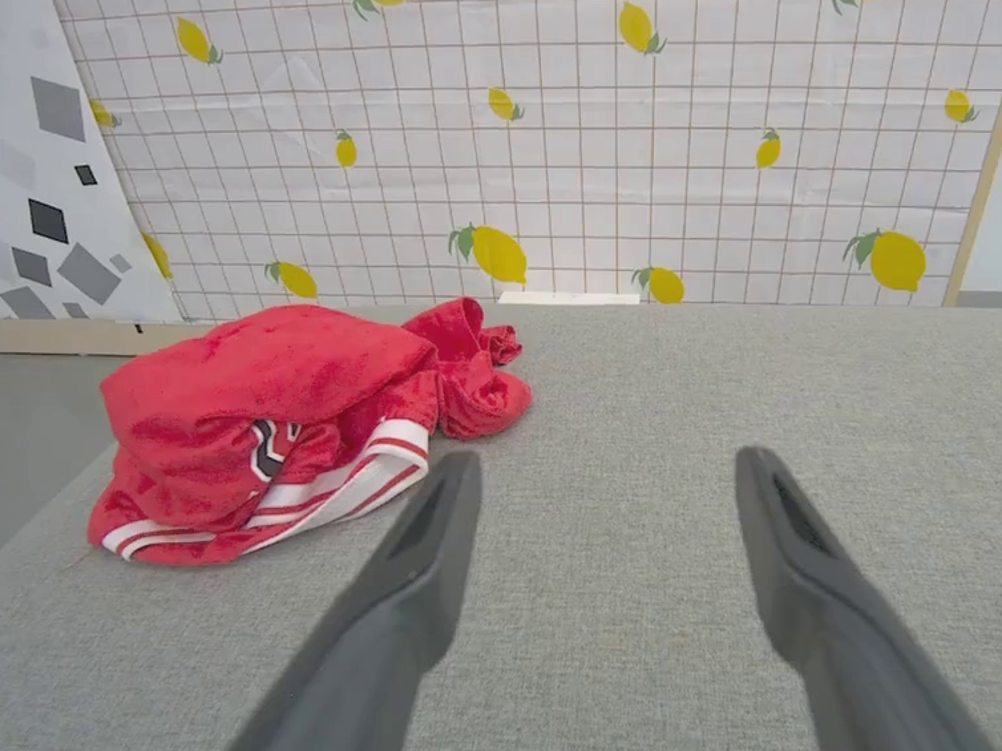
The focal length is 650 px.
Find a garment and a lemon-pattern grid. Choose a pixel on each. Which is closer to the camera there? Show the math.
Garment: at (279, 412), depth ≈ 26.3 cm
Lemon-pattern grid: at (686, 137), depth ≈ 85.8 cm
Depths: 26.3 < 85.8
Answer: garment
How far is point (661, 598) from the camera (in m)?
0.252
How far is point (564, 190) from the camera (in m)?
0.913
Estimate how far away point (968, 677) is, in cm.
22.1
